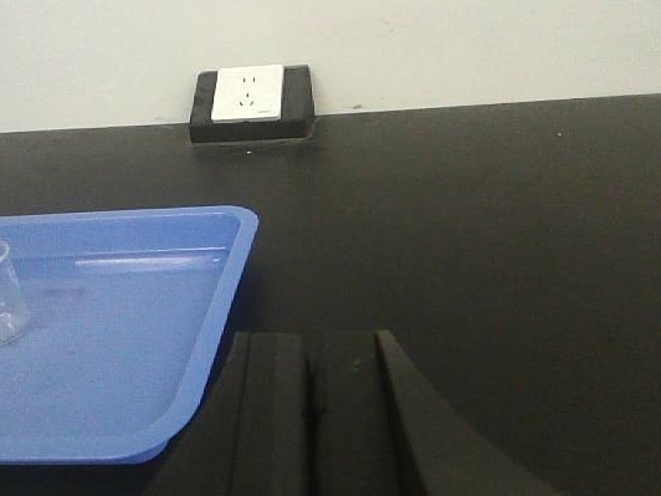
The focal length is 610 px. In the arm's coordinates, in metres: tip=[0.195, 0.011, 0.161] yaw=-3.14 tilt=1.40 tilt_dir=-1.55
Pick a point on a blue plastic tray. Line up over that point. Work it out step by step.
Blue plastic tray: at (113, 359)
Spot straight below the gripper: below the image
Gap right in the image ≈ -0.143 m
Gap up in the image ≈ 0.202 m
Image right, in the arm's axes = (cos(yaw), sin(yaw)) = (cos(-3.14), sin(-3.14)) = (-1.000, -0.002)
Image up, in the arm's axes = (-sin(yaw), cos(yaw)) = (0.002, -1.000)
Move = gap right · image right + gap up · image up = -0.143 · (-1.000, -0.002) + 0.202 · (0.002, -1.000) = (0.143, -0.202) m
Target = tip + move = (0.195, 0.011) + (0.143, -0.202) = (0.338, -0.191) m
Length of the move = √(0.143² + (-0.202)²) = 0.247 m
Lined up already (within 0.02 m)? 0.247 ≥ 0.02, so no
